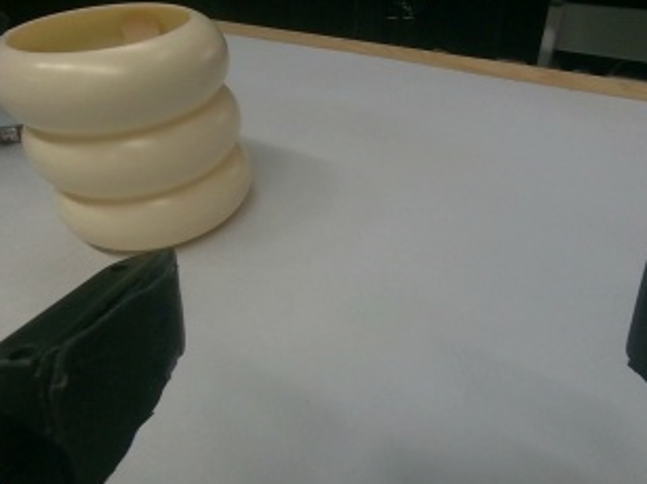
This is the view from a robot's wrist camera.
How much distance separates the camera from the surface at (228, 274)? 22 cm
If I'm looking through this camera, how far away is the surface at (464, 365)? 17 cm
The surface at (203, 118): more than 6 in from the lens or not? yes
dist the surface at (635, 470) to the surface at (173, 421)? 16 cm
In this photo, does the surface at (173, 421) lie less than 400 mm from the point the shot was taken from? yes
